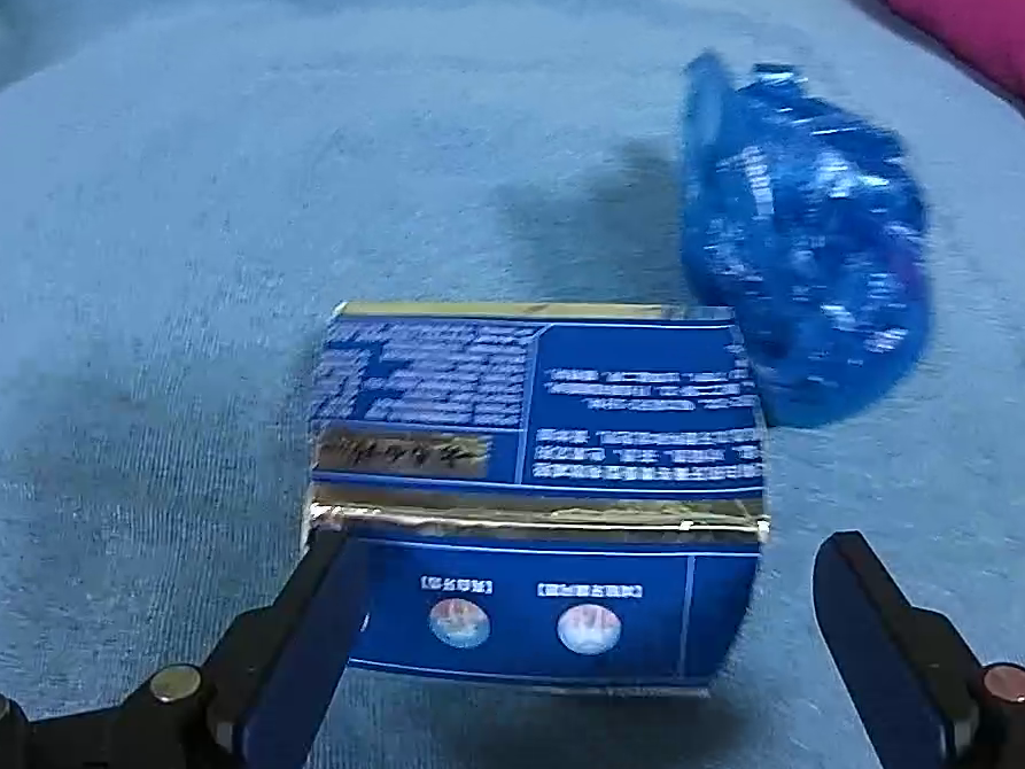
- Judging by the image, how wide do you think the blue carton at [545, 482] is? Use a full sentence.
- The blue carton at [545, 482] has a width of 3.2 inches.
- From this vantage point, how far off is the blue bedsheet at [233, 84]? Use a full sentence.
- The camera depth at the blue bedsheet at [233, 84] is 10.4 inches.
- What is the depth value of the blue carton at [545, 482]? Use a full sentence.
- The blue carton at [545, 482] sits 4.8 inches from the camera.
